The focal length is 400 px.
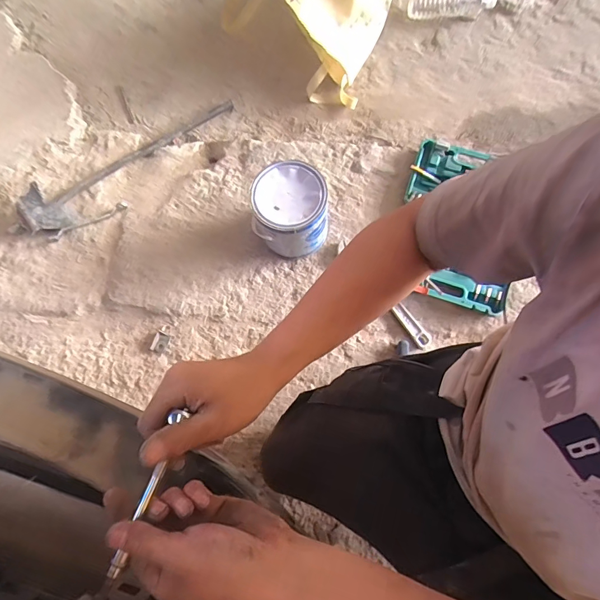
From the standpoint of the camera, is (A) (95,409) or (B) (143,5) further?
(B) (143,5)

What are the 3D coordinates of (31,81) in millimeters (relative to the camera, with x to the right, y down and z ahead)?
(-694, -564, 1026)

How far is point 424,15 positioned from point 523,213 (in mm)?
1075

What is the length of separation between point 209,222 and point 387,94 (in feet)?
1.910

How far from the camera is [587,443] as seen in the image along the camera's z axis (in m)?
0.274

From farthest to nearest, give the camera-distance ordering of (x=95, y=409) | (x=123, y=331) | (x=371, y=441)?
1. (x=123, y=331)
2. (x=371, y=441)
3. (x=95, y=409)

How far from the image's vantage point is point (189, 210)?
96.1 centimetres

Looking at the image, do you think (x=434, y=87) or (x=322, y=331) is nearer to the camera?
(x=322, y=331)

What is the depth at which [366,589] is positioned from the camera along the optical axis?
0.272m

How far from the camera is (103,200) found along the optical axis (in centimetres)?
97.8

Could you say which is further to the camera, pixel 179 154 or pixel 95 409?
pixel 179 154

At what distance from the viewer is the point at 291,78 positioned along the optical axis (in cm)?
104.6

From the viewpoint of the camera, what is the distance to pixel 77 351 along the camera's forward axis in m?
0.885

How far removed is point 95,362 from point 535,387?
85.2 centimetres

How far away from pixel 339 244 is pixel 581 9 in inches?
36.92

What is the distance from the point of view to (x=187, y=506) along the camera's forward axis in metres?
0.304

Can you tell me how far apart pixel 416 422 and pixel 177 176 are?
0.810 m

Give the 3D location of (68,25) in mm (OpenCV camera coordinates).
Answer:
(-647, -767, 1112)

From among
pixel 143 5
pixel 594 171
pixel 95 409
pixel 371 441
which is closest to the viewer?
pixel 594 171

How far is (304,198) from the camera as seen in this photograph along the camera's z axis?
31.06 inches

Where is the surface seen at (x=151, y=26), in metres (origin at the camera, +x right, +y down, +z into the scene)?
(-0.414, -0.763, 1.109)

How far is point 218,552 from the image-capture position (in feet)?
0.882

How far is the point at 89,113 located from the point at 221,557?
1.153m
